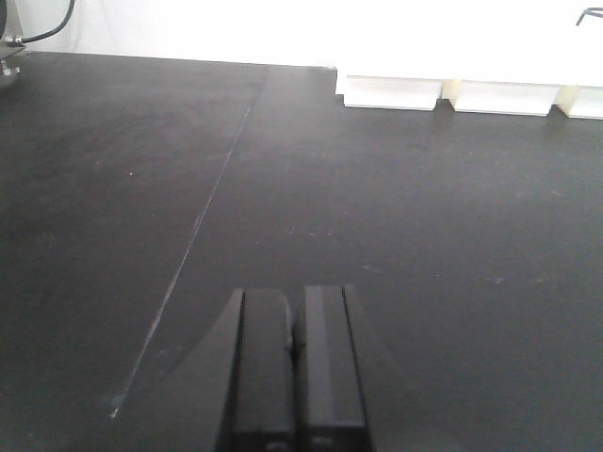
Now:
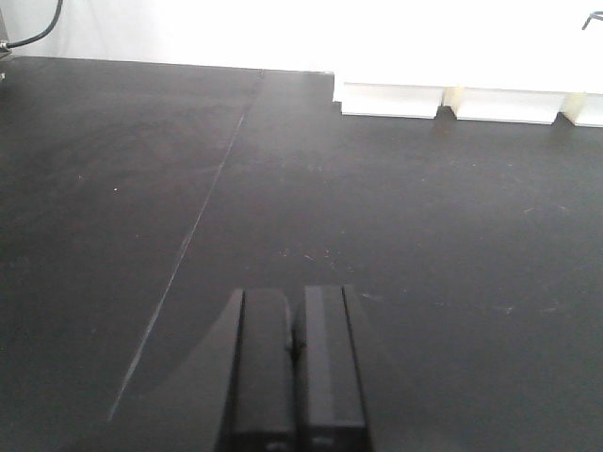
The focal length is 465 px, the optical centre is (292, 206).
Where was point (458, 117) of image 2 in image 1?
[456, 109]
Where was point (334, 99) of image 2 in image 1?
[337, 92]
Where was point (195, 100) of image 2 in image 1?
[203, 93]
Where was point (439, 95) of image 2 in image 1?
[438, 88]
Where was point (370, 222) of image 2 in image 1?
[371, 204]
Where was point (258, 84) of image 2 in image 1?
[264, 78]
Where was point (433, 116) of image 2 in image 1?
[432, 108]
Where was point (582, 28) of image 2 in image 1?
[576, 24]
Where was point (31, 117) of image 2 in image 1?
[47, 108]
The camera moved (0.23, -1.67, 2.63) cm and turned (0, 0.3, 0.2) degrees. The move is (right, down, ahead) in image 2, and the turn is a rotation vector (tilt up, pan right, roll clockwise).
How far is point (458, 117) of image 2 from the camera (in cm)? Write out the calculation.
In image 1: (456, 109)
Lens distortion: small
With the camera's turn undone = (456, 109) rotated by (0, -0.3, -0.2) degrees = (453, 109)
Disparity in y = 109 - 117 = -8 px, too small to triangulate
Estimated depth ≈ 63.7 cm
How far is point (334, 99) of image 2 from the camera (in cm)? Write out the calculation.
In image 1: (337, 92)
Lens distortion: small
With the camera's turn undone = (337, 92) rotated by (0, -0.3, -0.2) degrees = (334, 92)
Disparity in y = 92 - 99 = -7 px, too small to triangulate
Estimated depth ≈ 67.2 cm
